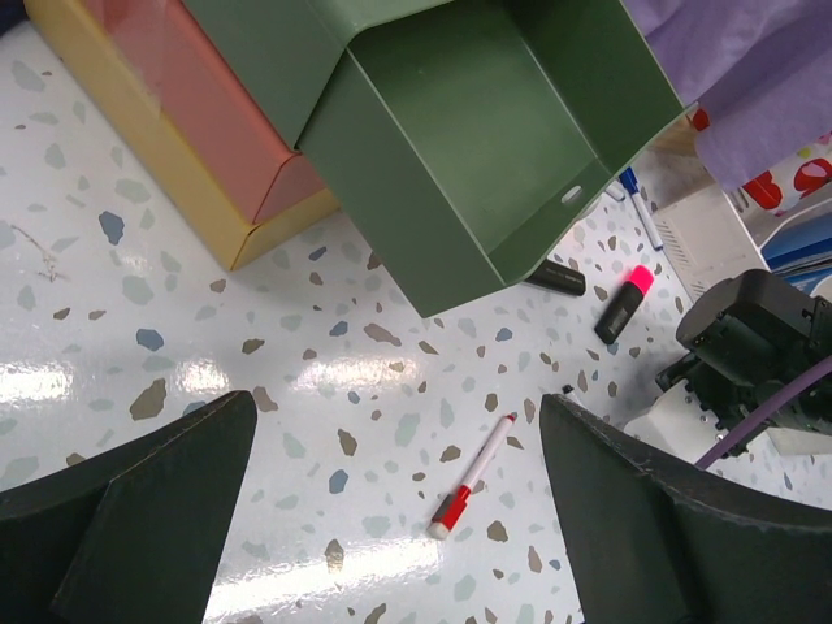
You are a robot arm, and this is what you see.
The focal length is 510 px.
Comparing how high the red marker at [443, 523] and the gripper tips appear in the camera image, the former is lower.
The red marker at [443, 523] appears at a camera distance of 34.8cm.
